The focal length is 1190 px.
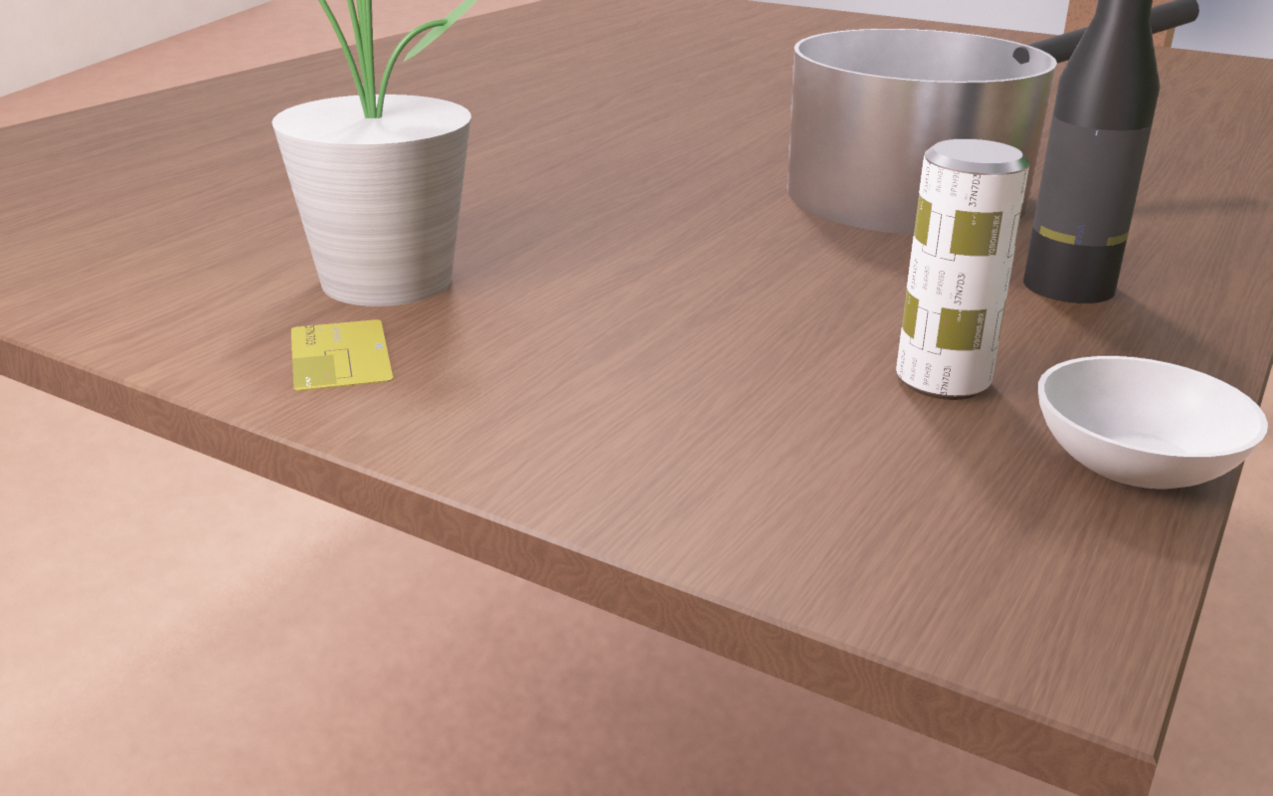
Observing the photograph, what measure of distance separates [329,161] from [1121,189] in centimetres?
48.9

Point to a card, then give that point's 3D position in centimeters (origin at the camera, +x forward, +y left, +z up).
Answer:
[339,355], at (69.7, 17.3, 2.5)

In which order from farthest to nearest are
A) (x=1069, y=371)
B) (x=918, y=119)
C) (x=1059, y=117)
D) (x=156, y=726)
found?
(x=156, y=726) > (x=918, y=119) > (x=1059, y=117) > (x=1069, y=371)

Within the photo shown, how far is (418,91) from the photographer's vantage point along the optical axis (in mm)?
1278

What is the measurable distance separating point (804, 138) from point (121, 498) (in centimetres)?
119.3

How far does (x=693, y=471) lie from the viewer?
589mm

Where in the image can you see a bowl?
(1149, 420)

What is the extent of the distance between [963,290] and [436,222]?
0.33 m

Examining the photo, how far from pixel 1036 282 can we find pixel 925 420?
0.21m

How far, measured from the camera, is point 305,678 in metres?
1.36

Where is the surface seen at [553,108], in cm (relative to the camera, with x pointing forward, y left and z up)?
(122.0, 8.5, 29.5)

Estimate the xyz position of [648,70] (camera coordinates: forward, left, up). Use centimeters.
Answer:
(138.7, -1.4, 38.1)

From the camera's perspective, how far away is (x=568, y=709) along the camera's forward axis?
52.01 inches

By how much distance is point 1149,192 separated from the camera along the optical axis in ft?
3.29

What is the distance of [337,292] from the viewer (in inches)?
30.18

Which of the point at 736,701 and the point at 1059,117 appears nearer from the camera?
the point at 1059,117

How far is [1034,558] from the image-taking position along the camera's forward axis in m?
0.53

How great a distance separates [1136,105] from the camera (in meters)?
0.73

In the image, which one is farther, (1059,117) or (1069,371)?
(1059,117)
